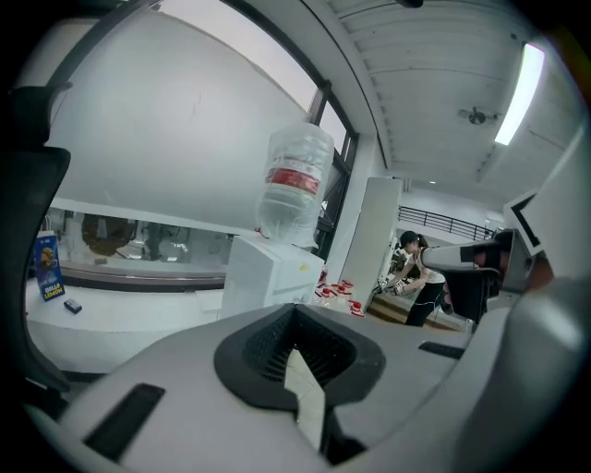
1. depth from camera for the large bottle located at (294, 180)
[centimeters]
44.1 centimeters.
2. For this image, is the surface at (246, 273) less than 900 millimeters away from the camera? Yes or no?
Yes.
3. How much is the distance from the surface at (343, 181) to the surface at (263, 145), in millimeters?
1291 millimeters.
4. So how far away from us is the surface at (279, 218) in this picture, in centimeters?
46.6 centimeters.
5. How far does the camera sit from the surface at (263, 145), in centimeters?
87.7 centimeters.
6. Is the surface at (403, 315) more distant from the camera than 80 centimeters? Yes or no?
Yes.
